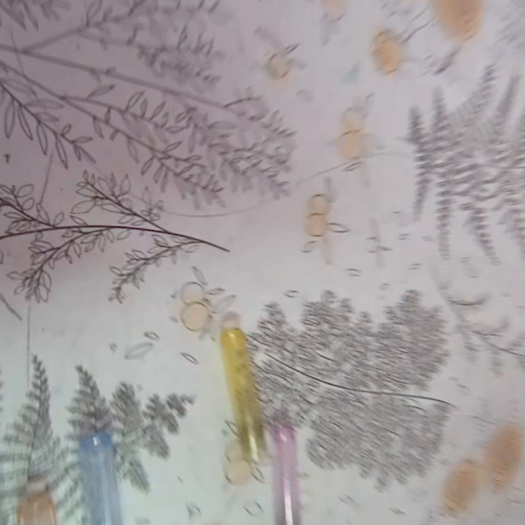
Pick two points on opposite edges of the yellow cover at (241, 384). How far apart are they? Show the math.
Physical size ~ 5.1 cm
Edges: (230, 325), (256, 462)
Size in pixels = sqrt((256 - 230)**2 + (462 - 325)**2) = 139 px
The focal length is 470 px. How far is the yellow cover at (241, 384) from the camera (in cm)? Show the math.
Distance from the camera = focal length * physical size / size in pixels = 470 * 5.1 / 139 = 17.2 cm
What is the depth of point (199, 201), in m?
0.16
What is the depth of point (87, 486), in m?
0.15
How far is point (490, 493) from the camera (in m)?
0.27
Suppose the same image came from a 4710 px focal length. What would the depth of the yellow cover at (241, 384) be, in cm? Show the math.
Distance from the camera = focal length * physical size / size in pixels = 4710 * 5.1 / 139 = 172.8 cm
